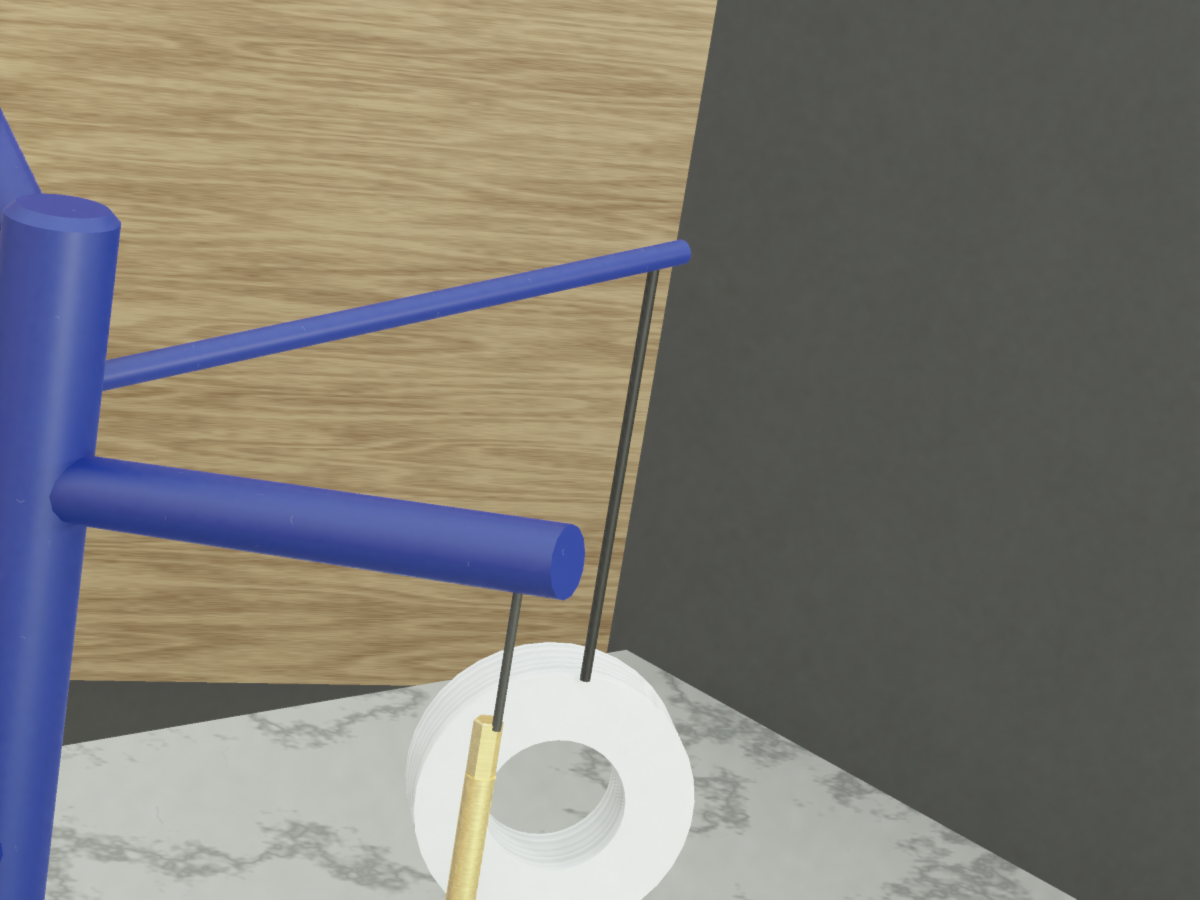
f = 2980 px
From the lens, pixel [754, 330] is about 49.6 inches away.
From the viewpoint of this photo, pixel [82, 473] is 20.4 inches away.
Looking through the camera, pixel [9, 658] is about 20.8 inches away.
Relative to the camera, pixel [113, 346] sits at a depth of 107.7 inches.
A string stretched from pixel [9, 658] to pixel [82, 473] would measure 1.5 inches.
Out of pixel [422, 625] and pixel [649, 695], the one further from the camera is pixel [422, 625].
